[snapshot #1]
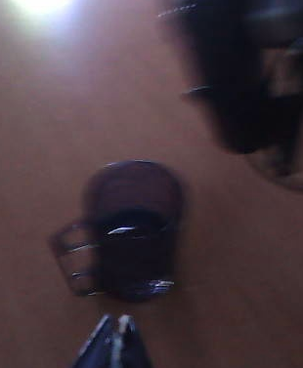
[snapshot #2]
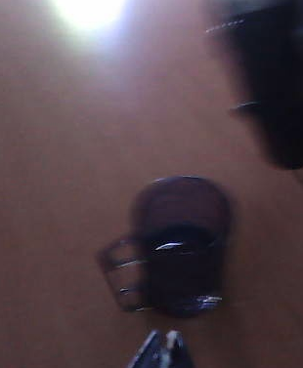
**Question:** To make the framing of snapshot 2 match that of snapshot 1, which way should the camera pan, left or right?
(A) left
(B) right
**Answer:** B

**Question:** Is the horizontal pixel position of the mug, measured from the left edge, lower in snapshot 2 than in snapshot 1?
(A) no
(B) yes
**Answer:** A

